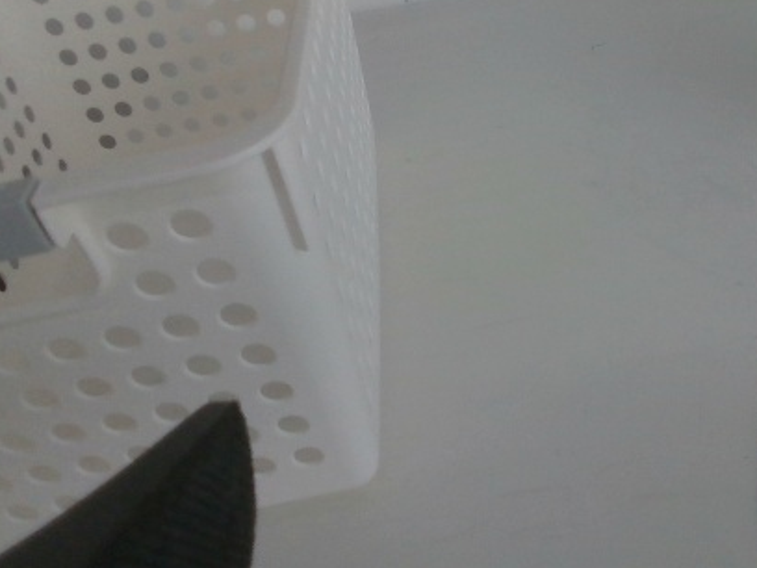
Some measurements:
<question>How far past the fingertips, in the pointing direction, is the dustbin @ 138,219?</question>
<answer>Roughly 0.08 m.</answer>
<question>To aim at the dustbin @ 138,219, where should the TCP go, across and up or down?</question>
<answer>Jog 0.08 m to the left and 0.01 m up.</answer>
